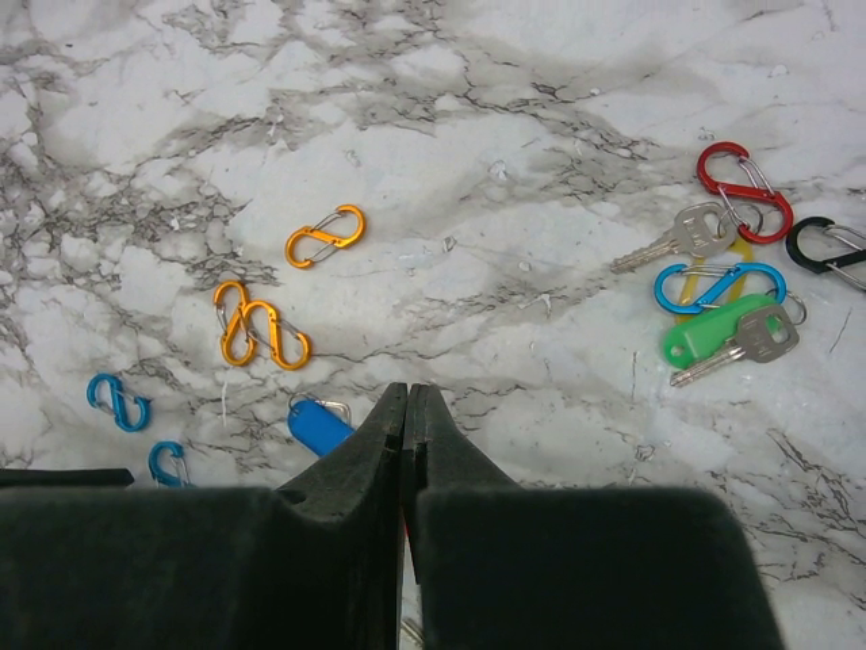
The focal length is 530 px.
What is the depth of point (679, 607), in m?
0.030
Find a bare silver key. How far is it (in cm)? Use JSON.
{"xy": [755, 344], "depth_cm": 22.2}
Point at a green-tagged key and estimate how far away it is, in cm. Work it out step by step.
Pixel: (696, 339)
Edges: (711, 310), (726, 341)
Span in pixels = √((726 - 711)² + (341 - 310)²) = 34 px
Actual span ≈ 1.5 cm
Depth = focal length × actual span / span in pixels = 530 × 1.5 / 34 = 23.4 cm
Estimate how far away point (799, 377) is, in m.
0.221
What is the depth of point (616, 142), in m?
0.257
